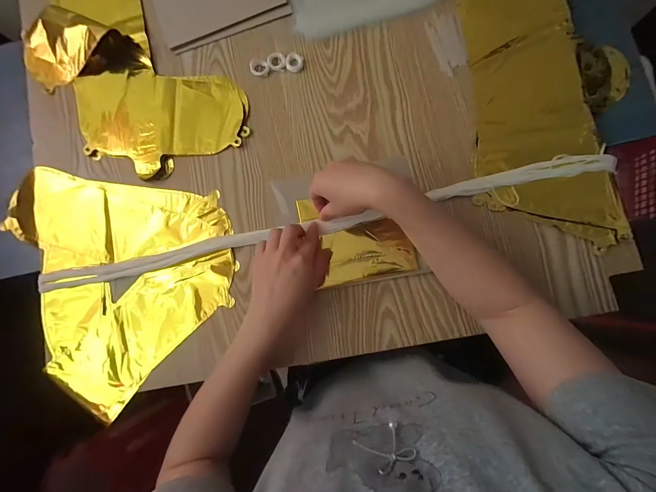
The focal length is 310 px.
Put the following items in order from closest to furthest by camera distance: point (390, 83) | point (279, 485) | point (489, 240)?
point (279, 485)
point (489, 240)
point (390, 83)

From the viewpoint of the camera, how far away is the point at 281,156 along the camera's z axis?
444mm

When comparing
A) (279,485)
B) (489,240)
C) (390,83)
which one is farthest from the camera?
(390,83)

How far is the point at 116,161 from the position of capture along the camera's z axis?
0.462 metres

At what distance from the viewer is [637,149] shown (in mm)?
763

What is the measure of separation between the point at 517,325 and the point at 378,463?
7.20 inches

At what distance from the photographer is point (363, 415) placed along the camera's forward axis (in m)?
0.285

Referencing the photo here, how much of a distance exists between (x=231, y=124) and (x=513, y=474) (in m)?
0.488

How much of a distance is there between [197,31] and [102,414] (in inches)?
22.74

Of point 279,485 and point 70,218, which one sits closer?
point 279,485

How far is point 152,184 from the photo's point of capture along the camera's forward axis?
45.3 centimetres

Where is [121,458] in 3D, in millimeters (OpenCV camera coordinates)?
(-588, 606, 880)

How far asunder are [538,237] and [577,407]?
0.742 ft

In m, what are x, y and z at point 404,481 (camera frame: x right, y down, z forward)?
(0.054, 0.166, 0.217)

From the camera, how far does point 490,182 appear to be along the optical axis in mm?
405

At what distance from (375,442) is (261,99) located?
1.476 ft

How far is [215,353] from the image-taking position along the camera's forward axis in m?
0.414

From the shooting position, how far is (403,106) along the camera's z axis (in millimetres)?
435

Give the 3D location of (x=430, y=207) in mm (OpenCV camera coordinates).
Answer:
(109, -41, 326)

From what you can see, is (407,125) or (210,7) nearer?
(407,125)

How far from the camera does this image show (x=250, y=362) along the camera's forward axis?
349mm

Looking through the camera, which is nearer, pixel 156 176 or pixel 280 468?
pixel 280 468

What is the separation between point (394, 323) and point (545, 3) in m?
0.495
